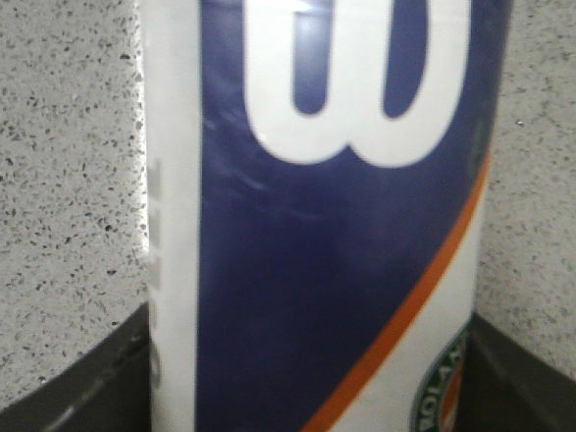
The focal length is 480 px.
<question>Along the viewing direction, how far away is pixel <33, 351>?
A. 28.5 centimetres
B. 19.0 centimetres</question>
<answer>B. 19.0 centimetres</answer>
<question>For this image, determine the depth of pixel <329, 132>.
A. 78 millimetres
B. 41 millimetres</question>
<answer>A. 78 millimetres</answer>
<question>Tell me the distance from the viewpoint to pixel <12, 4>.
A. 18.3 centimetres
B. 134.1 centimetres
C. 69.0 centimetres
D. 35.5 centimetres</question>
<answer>A. 18.3 centimetres</answer>
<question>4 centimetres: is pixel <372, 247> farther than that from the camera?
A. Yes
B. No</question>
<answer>A. Yes</answer>
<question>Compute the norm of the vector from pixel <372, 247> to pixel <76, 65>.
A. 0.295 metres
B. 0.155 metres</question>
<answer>B. 0.155 metres</answer>
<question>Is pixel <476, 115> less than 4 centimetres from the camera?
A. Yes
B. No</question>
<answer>B. No</answer>
